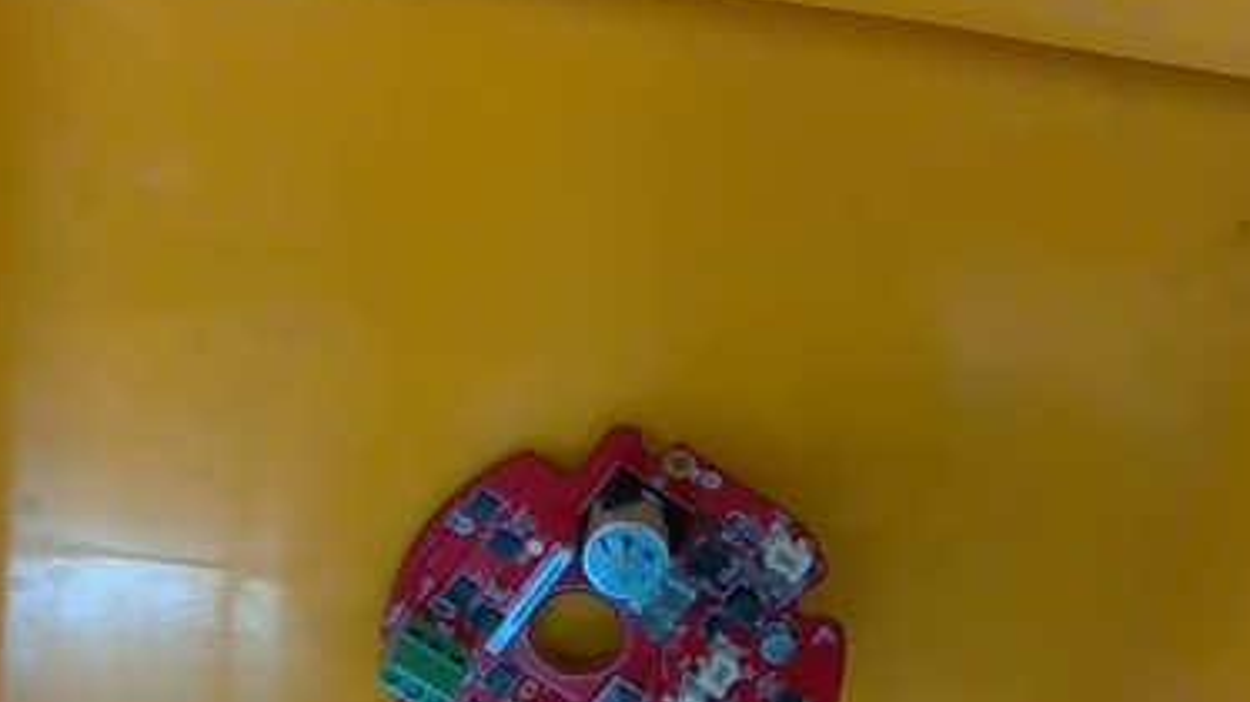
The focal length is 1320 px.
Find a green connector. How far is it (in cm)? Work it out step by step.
Location: (416, 663)
Endpoints: (386, 646), (460, 684)
Apparent size = sqrt((460 - 386)**2 + (684 - 646)**2) = 83 px
Real size ~ 1.7 cm
Distance = focal length * real size / apparent size = 1320 * 1.7 / 83 = 27.0 cm
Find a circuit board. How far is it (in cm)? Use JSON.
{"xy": [706, 693], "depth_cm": 26.2}
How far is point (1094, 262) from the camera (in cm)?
25.2
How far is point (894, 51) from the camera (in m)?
0.235
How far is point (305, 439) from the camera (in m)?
0.254
